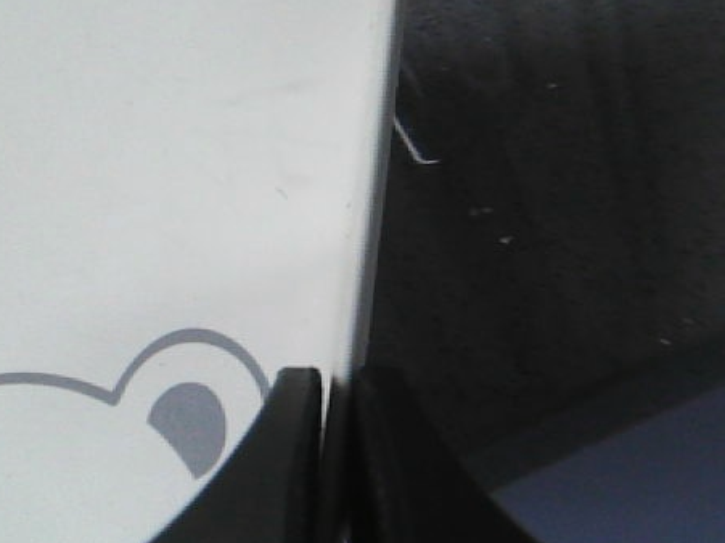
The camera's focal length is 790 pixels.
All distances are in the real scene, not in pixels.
Measured point to point, the spot at pixel (635, 71) and the spot at pixel (79, 500) are 291 mm apart.
The distance from the camera to the spot at pixel (131, 487) comes out to 150 mm.
The scene depth at the spot at pixel (635, 293) is 323 mm.
In terms of distance to the camera, between the spot at pixel (663, 31) and the spot at pixel (79, 500) the larger belongs to the spot at pixel (663, 31).
